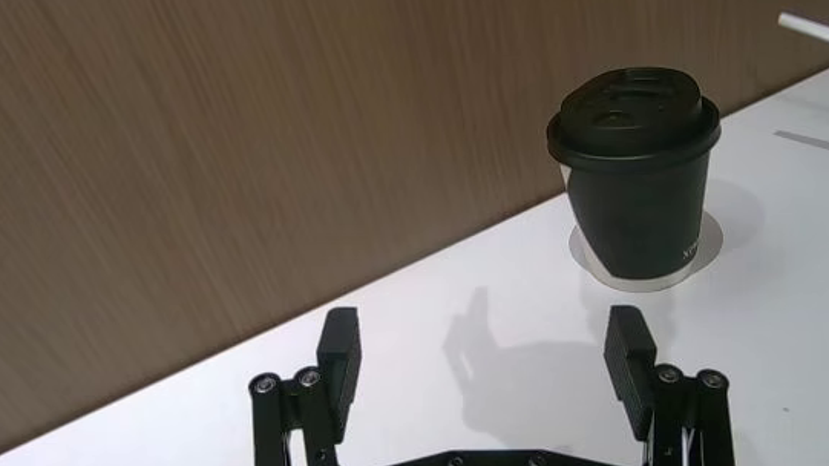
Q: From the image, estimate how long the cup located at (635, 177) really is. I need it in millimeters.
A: 117 millimeters
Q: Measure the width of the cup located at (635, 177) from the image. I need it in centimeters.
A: 8 centimeters
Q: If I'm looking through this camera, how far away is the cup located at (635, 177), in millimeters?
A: 294 millimeters
